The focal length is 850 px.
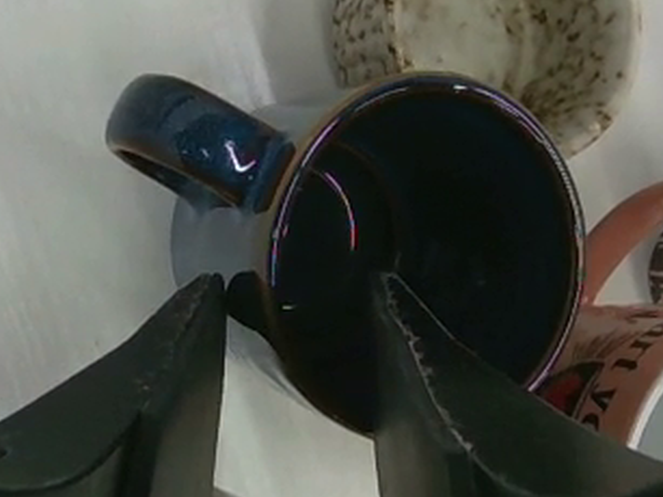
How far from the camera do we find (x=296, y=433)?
0.726 feet

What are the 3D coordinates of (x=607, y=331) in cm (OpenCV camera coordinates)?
(5.6, 1.7, 17.7)

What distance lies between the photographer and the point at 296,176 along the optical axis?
12.9cm

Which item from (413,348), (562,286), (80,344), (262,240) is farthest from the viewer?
(80,344)

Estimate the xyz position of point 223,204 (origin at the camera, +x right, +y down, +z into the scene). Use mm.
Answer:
(-19, -8, 148)

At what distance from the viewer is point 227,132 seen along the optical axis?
13.3cm

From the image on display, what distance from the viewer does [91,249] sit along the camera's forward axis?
19.7 centimetres

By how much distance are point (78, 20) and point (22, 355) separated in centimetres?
7.9

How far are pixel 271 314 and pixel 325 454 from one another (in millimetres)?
106

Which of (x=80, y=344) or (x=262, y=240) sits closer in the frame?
(x=262, y=240)

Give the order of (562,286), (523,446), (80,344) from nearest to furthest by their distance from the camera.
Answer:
(523,446) < (562,286) < (80,344)

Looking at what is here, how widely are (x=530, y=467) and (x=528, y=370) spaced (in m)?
0.08

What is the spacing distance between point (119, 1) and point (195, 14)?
19 millimetres

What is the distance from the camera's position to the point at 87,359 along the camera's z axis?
0.20m

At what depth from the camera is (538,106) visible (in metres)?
0.23

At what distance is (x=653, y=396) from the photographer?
0.16 meters

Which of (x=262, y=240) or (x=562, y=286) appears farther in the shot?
(x=562, y=286)

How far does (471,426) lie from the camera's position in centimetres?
8.4

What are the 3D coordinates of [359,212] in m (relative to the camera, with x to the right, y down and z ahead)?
(0.006, -0.008, 0.177)

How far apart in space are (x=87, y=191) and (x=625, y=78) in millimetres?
134

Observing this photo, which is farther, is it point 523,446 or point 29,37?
point 29,37

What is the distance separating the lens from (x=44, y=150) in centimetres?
19.0

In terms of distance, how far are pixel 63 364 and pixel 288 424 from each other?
60 mm
